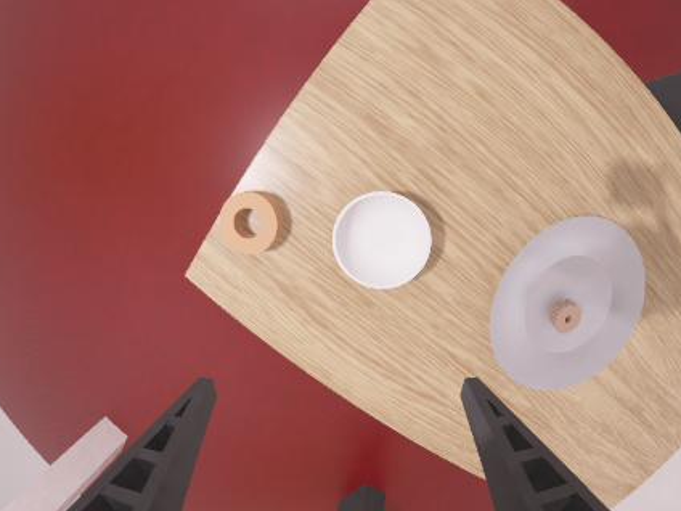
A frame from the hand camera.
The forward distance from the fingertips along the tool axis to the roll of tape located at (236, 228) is 27 centimeters.
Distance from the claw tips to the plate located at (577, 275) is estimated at 35 centimeters.
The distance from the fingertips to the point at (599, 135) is 38 centimeters.
